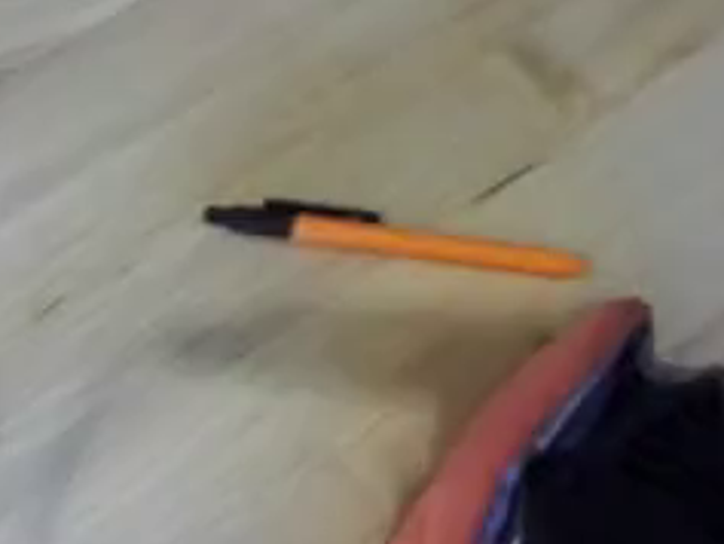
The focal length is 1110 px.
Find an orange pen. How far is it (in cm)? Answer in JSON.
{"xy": [328, 227], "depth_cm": 41.5}
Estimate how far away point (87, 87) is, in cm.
42.0
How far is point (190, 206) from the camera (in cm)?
41.9
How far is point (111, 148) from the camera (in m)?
0.418
